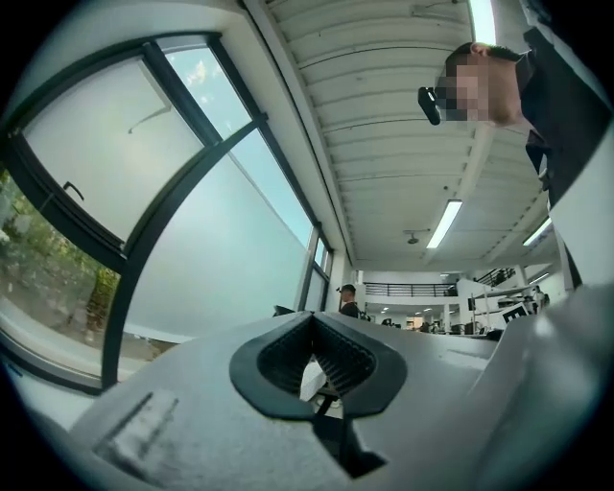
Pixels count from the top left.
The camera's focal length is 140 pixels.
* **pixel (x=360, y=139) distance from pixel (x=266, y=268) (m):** 1.65
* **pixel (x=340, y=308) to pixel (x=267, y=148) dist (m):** 2.51
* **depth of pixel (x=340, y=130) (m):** 1.32
